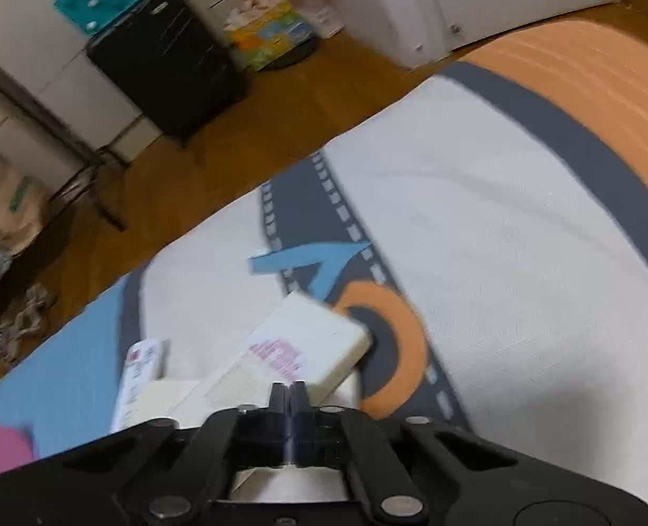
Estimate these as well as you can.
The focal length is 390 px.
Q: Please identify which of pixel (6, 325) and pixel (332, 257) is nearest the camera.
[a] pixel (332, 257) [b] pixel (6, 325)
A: a
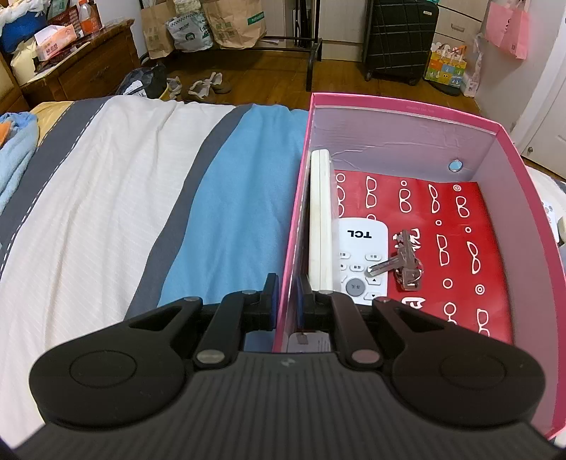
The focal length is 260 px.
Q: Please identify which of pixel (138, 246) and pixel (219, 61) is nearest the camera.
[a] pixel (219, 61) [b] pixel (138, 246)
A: b
